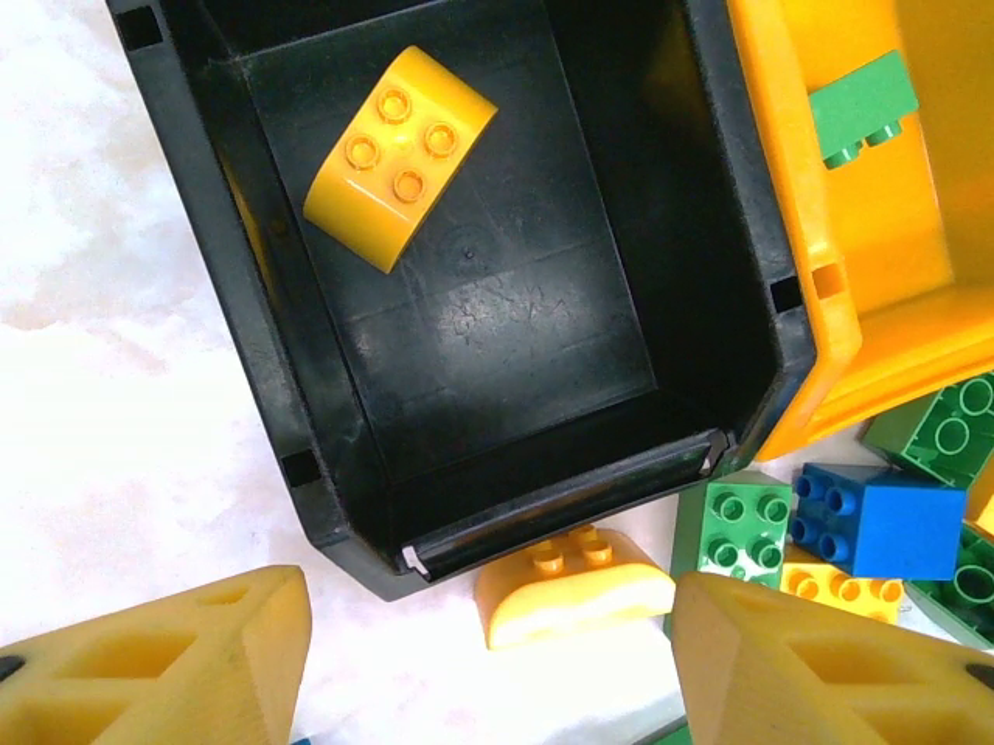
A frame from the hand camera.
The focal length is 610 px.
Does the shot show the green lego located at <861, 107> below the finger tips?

No.

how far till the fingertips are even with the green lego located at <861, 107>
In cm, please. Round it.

13 centimeters.

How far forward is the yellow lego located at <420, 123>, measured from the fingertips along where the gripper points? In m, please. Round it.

0.12 meters.

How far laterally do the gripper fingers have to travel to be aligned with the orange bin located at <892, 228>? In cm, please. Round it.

14 centimeters right.

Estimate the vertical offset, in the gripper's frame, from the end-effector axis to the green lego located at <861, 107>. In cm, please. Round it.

7 centimeters up.

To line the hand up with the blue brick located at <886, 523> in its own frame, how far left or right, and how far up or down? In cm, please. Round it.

13 centimeters right, 6 centimeters down.

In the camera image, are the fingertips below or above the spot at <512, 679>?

Above.

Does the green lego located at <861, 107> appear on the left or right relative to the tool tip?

Right.

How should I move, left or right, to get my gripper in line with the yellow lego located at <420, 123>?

Left.

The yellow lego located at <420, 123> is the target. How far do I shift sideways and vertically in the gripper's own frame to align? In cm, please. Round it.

2 centimeters left, 6 centimeters up.

